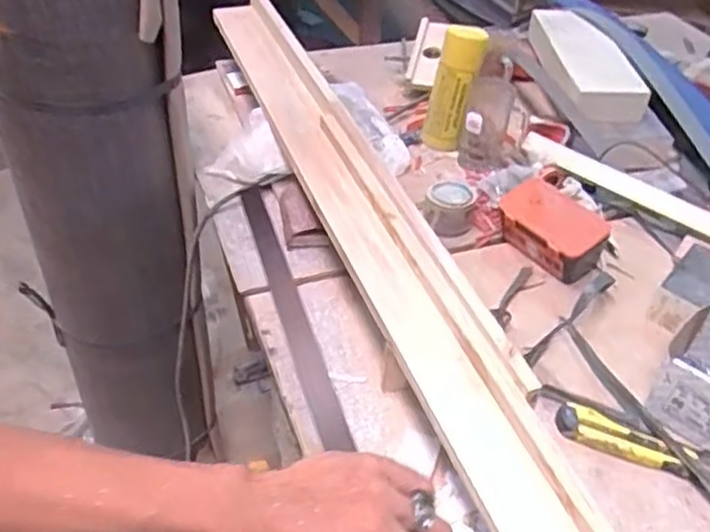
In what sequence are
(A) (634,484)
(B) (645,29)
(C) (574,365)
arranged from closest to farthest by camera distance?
1. (A) (634,484)
2. (C) (574,365)
3. (B) (645,29)

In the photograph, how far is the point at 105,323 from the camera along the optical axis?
1151mm

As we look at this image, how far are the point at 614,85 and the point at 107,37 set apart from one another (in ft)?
2.50

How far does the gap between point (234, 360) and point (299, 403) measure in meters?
1.06

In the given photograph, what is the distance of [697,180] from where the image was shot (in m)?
1.14

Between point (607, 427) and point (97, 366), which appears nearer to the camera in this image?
point (607, 427)

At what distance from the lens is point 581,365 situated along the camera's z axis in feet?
2.84

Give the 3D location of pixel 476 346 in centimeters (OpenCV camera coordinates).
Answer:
(12.4, 8.3, 72.8)

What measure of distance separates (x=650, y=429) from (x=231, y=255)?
58.1 centimetres

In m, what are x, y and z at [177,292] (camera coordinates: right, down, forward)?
(-0.282, 0.042, 1.128)

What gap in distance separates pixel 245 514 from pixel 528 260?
0.66 metres

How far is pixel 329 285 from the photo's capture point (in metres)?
0.94

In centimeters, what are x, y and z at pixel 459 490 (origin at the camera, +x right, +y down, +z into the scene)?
(10.8, 23.1, 72.9)

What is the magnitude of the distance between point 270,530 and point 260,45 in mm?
983

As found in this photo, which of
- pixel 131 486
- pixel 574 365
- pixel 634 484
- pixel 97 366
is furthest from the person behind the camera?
pixel 97 366

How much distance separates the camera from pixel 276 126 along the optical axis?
107.3cm

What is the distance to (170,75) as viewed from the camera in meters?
0.93

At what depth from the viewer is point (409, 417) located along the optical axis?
2.556ft

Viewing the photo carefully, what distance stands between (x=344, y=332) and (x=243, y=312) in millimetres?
146

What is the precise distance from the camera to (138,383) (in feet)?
4.04

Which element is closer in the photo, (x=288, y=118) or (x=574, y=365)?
(x=574, y=365)

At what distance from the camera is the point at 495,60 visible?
1.28m
